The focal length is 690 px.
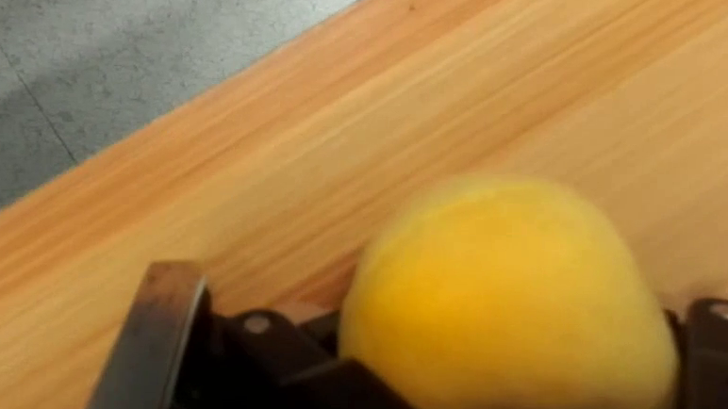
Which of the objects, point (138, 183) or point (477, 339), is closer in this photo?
point (477, 339)

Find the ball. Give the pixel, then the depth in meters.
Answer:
(505, 310), 0.119 meters

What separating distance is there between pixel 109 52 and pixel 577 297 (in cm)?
69.7

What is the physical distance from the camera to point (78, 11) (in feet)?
2.349

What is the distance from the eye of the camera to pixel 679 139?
0.159 meters

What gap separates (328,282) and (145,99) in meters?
0.635

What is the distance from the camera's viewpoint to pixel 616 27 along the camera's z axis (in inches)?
6.19

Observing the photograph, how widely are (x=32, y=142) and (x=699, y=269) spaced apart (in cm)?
70.1

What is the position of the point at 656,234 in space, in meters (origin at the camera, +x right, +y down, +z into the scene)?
(0.066, 0.007, 0.158)

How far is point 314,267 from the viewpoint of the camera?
149mm

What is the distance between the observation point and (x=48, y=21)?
712 millimetres

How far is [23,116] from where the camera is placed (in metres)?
0.711

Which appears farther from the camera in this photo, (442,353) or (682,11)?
(682,11)

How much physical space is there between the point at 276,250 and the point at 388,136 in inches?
1.36

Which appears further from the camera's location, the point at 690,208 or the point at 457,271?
the point at 690,208

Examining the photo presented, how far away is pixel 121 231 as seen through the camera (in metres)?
0.144

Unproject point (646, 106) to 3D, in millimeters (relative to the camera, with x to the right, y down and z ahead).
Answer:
(64, -22, 158)

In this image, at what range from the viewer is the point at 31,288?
142 millimetres
